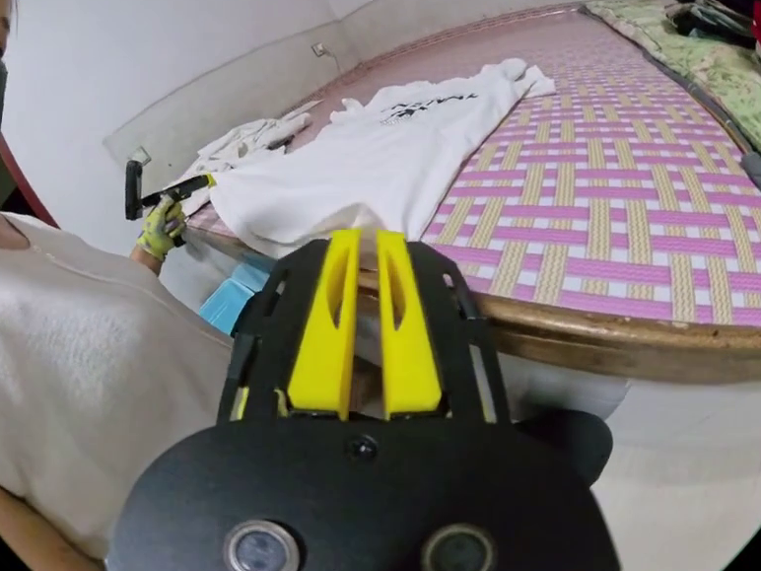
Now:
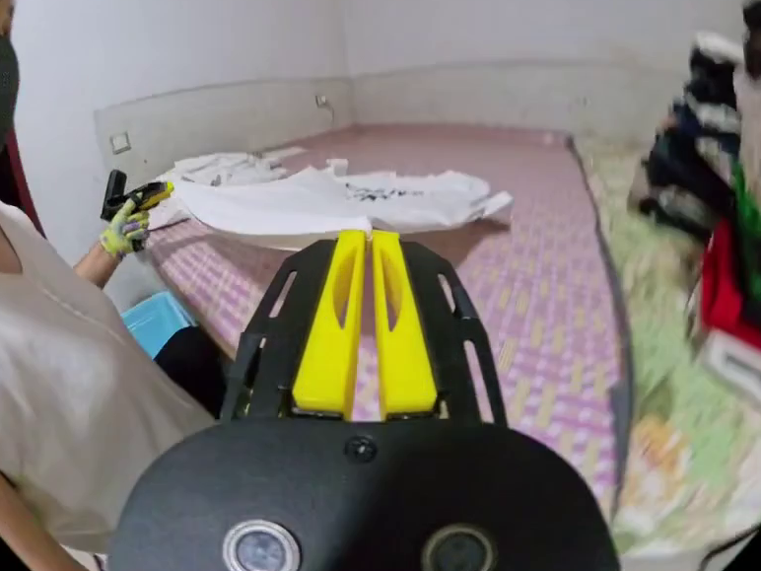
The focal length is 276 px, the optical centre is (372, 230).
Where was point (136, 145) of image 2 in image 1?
[155, 154]
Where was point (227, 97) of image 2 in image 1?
[225, 78]
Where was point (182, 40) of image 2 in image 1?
[162, 44]
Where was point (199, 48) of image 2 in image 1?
[181, 45]
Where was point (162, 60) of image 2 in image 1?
[149, 70]
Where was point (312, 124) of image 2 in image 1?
[319, 76]
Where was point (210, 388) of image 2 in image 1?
hidden
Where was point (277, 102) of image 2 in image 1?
[276, 65]
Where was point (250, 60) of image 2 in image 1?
[235, 37]
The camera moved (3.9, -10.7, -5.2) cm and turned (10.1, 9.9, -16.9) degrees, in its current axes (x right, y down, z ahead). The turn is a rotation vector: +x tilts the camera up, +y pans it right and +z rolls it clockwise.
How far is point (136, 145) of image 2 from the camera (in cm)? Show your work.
Match in image 1: (155, 154)
Lens distortion: too large to triangulate
Estimated depth ≈ 107.2 cm
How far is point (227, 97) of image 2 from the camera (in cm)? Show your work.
Match in image 1: (225, 78)
Lens distortion: too large to triangulate
Estimated depth ≈ 139.8 cm
